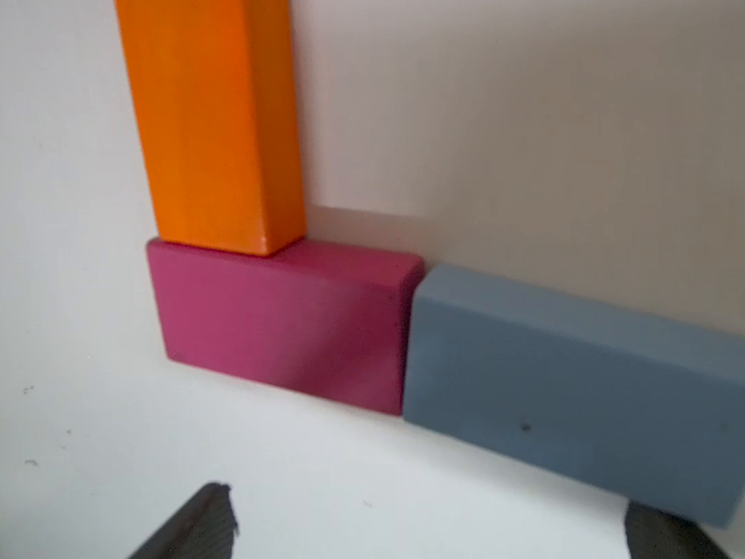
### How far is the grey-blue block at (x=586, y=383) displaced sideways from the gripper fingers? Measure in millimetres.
28 mm to the right

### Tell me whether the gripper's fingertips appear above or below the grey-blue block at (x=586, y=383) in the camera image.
Below

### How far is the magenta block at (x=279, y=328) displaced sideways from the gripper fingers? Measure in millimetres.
31 mm to the left

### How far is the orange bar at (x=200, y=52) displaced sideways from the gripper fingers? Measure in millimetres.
42 mm to the left

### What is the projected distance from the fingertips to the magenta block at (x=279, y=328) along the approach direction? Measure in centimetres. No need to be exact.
~2 cm

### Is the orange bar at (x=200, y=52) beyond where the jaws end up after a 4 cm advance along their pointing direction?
Nope

